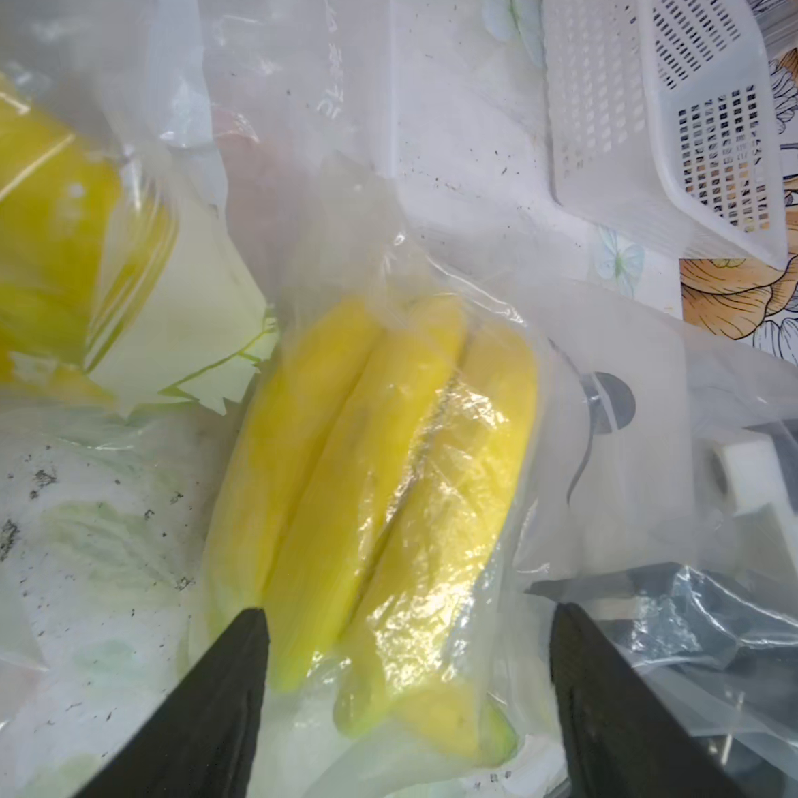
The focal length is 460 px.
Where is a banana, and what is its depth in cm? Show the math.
Pixel: (368, 458)
Edges: (314, 470), (394, 505)
Apparent size = sqrt((394 - 314)^2 + (505 - 470)^2) = 87 px
Actual size ≈ 3.0 cm
Depth = focal length * actual size / apparent size = 460 * 3.0 / 87 = 15.9 cm
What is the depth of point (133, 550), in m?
0.184
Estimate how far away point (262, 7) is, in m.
0.239
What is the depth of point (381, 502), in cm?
15.4
